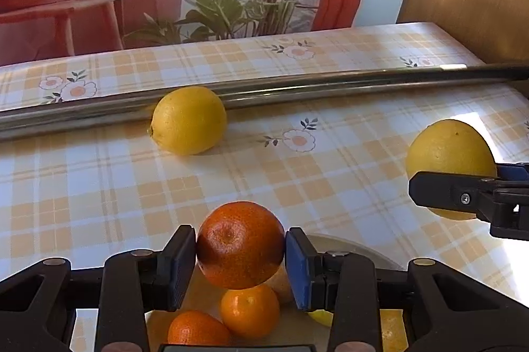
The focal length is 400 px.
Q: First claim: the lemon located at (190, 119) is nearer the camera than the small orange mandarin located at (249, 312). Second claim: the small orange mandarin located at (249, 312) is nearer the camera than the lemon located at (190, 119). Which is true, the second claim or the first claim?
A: the second claim
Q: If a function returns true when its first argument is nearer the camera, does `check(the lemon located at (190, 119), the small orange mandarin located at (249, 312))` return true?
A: no
